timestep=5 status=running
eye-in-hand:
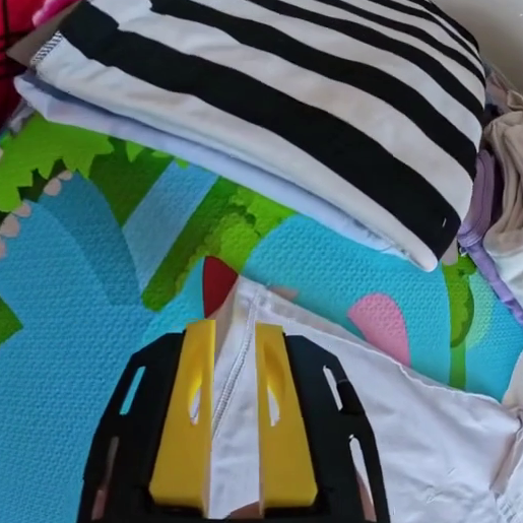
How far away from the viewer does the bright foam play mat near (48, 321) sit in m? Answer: 0.192
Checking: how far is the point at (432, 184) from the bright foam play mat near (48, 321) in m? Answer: 0.304
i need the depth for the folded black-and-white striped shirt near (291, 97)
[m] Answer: 0.174
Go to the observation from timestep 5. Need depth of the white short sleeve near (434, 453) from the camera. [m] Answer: 0.216
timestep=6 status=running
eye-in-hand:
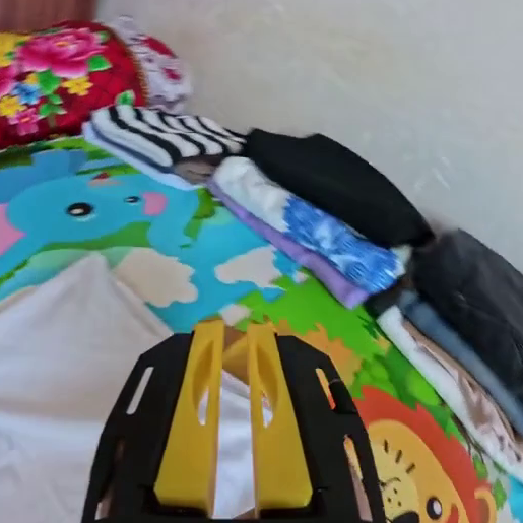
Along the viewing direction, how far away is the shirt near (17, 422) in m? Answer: 0.163
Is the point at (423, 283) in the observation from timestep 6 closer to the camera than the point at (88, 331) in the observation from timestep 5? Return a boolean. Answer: False
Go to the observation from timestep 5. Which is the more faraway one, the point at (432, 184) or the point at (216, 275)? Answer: point at (216, 275)
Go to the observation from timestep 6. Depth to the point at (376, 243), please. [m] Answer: 0.440
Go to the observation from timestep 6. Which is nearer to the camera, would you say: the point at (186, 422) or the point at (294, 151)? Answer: point at (186, 422)
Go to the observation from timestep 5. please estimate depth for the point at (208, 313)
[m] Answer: 0.216
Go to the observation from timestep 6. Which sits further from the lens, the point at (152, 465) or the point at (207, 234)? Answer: point at (207, 234)
